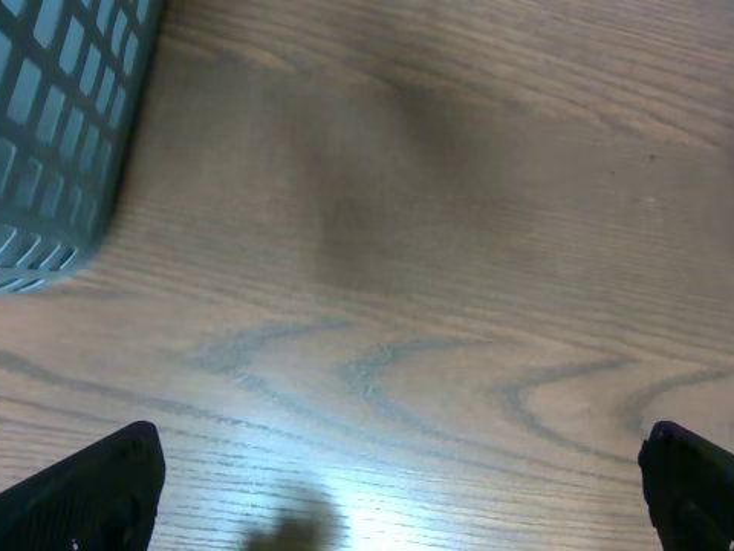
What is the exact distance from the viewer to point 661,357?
363 mm

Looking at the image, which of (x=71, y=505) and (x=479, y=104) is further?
(x=479, y=104)

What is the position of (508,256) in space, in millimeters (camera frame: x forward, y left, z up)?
(368, -107, 14)

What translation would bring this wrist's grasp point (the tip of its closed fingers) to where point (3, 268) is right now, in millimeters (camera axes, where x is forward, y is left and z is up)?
(159, 184, 37)

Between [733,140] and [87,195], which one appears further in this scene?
[733,140]

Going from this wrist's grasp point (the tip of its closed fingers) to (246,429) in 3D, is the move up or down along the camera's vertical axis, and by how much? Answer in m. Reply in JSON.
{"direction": "down", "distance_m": 0.071}

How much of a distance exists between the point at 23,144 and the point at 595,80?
389 mm

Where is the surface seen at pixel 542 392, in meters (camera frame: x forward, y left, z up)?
(0.356, -0.128, -0.086)

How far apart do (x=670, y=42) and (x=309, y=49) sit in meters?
0.300

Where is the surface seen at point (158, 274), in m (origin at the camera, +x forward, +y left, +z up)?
(0.356, 0.145, 0.001)

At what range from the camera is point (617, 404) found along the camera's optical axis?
357mm

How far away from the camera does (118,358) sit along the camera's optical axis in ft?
1.140

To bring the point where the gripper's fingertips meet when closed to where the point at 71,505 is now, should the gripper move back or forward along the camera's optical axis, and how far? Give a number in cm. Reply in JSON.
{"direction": "back", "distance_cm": 1.8}

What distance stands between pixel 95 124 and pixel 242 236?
0.112 m

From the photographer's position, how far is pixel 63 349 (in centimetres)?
34.7

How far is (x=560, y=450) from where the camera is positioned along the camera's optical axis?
1.151 feet

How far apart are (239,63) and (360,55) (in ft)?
0.300

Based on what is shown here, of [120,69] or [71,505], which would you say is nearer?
[71,505]

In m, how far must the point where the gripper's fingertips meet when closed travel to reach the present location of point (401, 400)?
0.263

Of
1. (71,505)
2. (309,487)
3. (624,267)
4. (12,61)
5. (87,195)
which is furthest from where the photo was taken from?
(624,267)

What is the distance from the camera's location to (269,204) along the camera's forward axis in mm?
366

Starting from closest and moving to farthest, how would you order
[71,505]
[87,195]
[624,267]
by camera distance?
[71,505] < [87,195] < [624,267]

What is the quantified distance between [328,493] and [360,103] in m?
0.284

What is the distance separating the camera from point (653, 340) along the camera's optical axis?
36.4 centimetres

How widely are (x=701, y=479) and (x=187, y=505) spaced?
0.338 meters

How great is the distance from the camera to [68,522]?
7.7cm

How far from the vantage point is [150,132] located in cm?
36.9
